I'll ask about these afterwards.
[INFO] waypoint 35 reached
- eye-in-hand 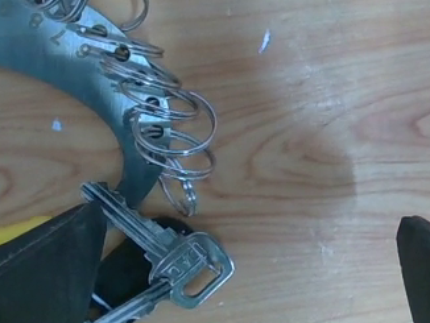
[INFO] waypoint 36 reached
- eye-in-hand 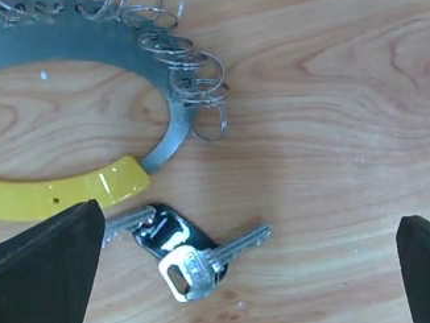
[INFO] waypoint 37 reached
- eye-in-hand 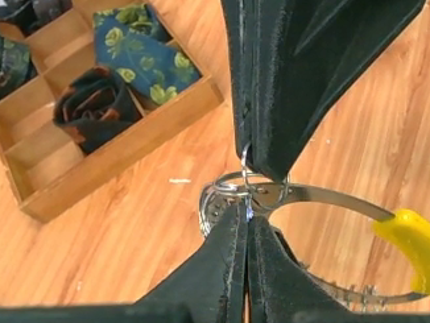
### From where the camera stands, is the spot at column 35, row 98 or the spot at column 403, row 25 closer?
The spot at column 403, row 25

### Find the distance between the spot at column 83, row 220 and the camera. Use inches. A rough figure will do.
24 inches

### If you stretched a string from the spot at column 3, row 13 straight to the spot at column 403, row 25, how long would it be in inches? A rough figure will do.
27 inches

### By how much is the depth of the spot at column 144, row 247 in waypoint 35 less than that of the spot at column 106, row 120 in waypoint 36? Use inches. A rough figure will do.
3 inches

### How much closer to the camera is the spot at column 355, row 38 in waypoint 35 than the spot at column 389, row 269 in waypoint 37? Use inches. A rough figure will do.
12 inches

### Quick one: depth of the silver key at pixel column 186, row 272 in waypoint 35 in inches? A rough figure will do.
6 inches

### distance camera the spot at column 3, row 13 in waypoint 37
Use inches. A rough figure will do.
29 inches

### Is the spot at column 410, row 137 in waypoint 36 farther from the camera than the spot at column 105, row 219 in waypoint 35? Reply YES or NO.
YES

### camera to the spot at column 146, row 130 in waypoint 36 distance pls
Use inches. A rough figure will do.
9 inches

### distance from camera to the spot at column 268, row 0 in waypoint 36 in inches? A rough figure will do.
9 inches

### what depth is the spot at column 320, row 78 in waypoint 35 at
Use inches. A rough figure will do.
6 inches

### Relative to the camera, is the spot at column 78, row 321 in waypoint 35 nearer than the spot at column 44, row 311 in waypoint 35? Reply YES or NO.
NO

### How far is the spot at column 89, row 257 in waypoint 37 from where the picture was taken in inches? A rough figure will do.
23 inches

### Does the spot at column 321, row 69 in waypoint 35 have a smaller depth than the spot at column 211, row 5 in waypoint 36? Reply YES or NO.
YES

